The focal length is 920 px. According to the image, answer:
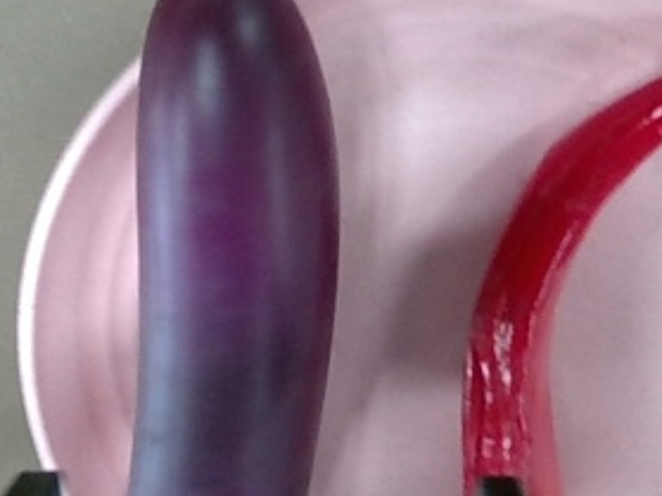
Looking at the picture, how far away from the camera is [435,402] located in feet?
0.728

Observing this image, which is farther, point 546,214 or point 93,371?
point 93,371

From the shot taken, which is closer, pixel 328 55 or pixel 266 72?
pixel 266 72

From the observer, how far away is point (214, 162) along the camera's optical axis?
15.2 cm

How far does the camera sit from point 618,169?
7.45 inches

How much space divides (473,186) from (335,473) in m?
0.081

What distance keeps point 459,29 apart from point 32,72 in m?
0.101

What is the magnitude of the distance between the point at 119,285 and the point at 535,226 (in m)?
0.095

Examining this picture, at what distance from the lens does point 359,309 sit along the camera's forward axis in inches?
8.48

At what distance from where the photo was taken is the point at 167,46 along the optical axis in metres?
0.151

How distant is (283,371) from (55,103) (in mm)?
94

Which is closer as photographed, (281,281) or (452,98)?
(281,281)

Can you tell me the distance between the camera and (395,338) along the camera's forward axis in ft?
0.713

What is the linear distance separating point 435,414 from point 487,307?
0.034 meters

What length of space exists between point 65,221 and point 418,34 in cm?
8.8

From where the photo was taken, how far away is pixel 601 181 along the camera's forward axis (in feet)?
0.625

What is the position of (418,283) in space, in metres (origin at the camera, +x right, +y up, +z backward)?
(0.020, -0.008, -0.212)

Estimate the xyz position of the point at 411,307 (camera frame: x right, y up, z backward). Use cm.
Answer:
(1.8, -1.3, -21.4)

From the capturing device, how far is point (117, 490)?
0.224m

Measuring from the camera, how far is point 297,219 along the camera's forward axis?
160mm

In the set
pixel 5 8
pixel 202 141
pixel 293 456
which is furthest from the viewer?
pixel 5 8

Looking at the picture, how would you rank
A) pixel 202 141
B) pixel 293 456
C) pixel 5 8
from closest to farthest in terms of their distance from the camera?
pixel 202 141
pixel 293 456
pixel 5 8

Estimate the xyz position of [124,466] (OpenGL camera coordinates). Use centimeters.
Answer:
(-4.9, -5.2, -22.5)
